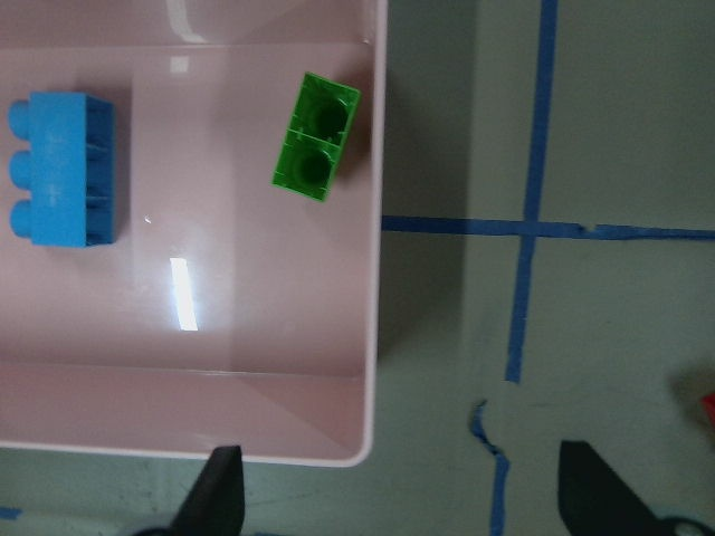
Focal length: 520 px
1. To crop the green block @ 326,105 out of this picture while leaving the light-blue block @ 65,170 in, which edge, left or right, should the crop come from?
Right.
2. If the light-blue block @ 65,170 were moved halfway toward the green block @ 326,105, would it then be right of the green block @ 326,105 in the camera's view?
No.
